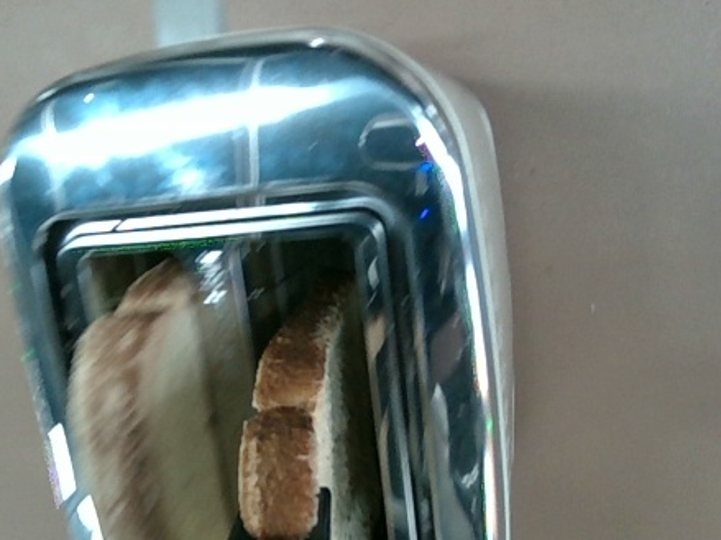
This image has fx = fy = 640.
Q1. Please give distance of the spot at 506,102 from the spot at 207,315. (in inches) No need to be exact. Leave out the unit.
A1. 8

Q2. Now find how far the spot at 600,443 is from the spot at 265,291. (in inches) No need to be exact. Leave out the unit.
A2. 10

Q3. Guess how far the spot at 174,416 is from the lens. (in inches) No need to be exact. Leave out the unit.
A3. 7

